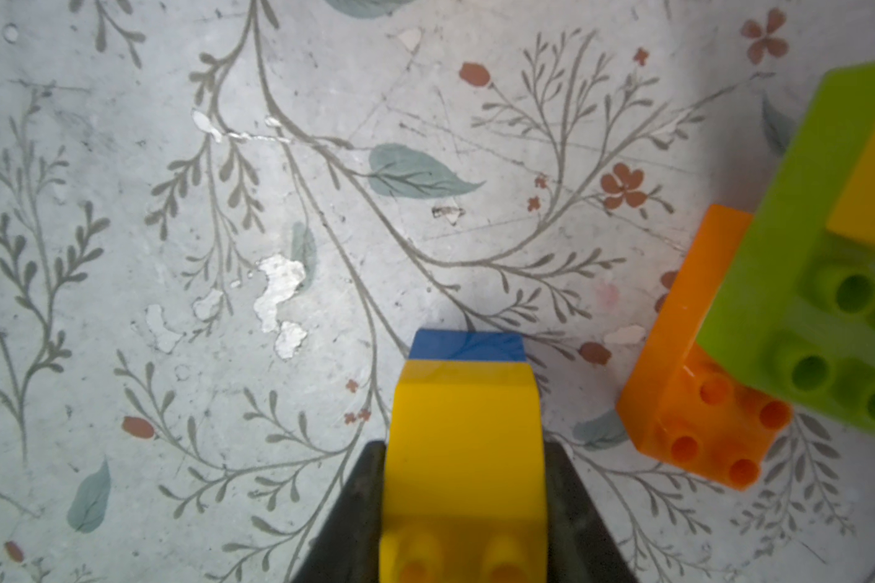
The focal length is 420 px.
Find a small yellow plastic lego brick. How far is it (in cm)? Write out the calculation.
Pixel: (466, 483)
Endpoints: (384, 482), (545, 484)
Span in the image = sqrt((545 - 384)**2 + (484 - 482)**2) = 161 px
Physical span ~ 3.2 cm
Depth = focal length * physical span / span in the image = 420 * 3.2 / 161 = 8.3 cm
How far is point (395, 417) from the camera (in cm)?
8.9
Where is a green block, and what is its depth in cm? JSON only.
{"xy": [825, 321], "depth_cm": 8.1}
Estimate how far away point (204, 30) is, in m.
0.11
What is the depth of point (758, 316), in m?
0.09
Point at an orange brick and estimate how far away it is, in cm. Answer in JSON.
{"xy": [706, 424], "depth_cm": 10.6}
